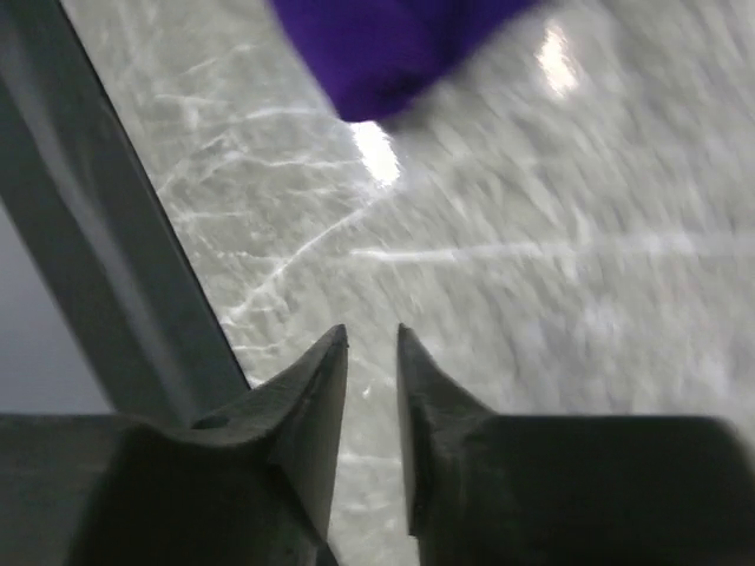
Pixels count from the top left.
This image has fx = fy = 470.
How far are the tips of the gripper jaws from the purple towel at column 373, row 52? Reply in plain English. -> The purple towel at column 373, row 52 is located 12.6 cm from the end effector's fingertips.
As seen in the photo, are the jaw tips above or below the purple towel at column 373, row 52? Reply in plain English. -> The jaw tips appear below the purple towel at column 373, row 52 in the photo.
